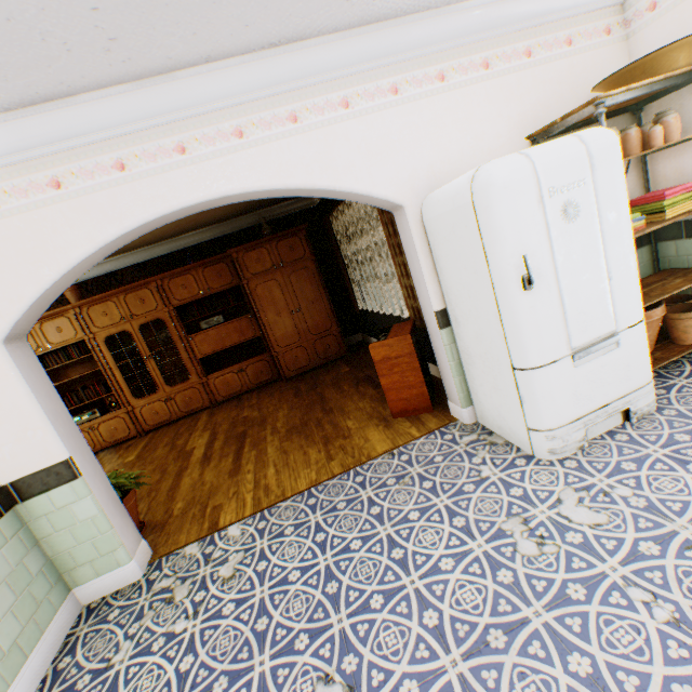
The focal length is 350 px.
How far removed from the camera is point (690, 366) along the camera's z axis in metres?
2.93

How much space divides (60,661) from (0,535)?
90 cm

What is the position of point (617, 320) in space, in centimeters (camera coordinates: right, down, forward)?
(185, -17, 236)

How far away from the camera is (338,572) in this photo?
2.17 meters

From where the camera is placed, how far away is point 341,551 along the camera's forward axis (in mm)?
2314

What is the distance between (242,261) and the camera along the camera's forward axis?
20.0 ft

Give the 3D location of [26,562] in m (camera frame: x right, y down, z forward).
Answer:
(-2.18, 1.48, 2.36)

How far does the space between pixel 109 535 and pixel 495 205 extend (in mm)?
3569

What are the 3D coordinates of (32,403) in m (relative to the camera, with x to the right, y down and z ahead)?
(-2.15, 0.40, 2.38)

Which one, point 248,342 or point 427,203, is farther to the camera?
point 248,342

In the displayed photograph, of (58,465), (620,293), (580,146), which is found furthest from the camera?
(58,465)

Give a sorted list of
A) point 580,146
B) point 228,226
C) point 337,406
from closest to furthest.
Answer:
point 580,146 → point 337,406 → point 228,226

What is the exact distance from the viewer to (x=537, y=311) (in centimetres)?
220

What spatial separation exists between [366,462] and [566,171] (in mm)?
2658

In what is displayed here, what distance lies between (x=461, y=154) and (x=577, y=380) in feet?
6.40

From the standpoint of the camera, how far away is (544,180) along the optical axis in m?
2.06

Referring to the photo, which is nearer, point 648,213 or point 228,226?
point 648,213

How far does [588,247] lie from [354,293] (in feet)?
15.3

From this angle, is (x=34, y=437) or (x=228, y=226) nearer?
(x=34, y=437)

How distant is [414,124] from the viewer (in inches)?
105

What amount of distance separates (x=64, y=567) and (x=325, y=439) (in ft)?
7.76

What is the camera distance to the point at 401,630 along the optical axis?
67.7 inches

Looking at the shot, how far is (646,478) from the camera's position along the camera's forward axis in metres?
2.06
